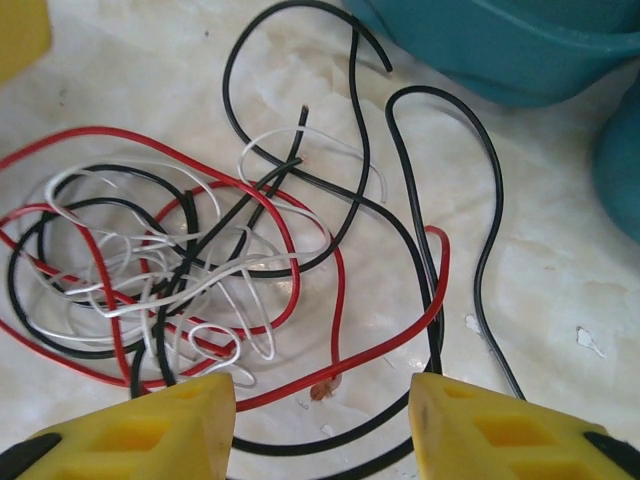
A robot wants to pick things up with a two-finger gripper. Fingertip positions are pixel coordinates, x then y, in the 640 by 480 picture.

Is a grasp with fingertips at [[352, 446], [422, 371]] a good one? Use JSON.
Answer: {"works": true}

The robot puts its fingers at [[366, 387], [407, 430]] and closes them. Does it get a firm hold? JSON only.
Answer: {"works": true}

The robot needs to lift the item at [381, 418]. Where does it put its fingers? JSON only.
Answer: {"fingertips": [[365, 386], [410, 429]]}

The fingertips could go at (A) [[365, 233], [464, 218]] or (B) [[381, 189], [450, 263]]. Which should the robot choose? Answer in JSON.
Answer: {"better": "A", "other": "slips"}

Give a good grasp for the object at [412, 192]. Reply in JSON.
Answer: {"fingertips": [[385, 211], [442, 208]]}

